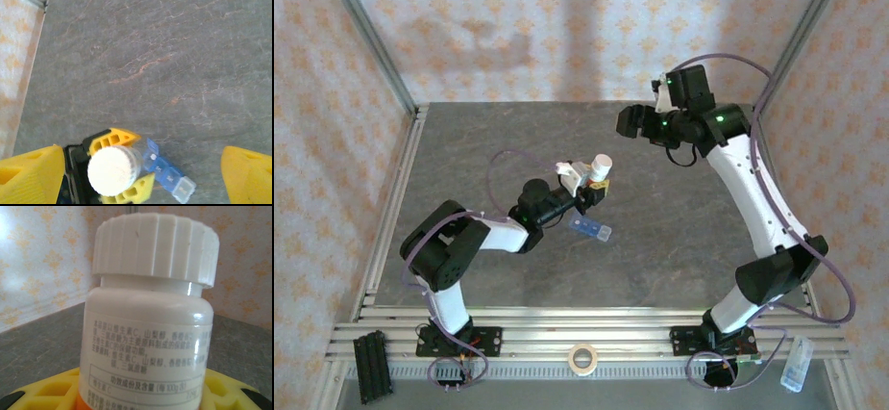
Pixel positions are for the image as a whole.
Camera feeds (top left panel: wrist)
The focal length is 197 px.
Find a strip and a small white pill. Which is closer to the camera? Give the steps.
Strip: at (172, 179), depth ~ 36.5 cm
Small white pill: at (152, 156), depth ~ 40.9 cm
Depths: 36.5 < 40.9
Answer: strip
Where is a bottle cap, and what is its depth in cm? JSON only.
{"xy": [112, 171], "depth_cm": 17.2}
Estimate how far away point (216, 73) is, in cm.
38.8
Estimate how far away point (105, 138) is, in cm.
24.4
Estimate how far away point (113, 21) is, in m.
0.552
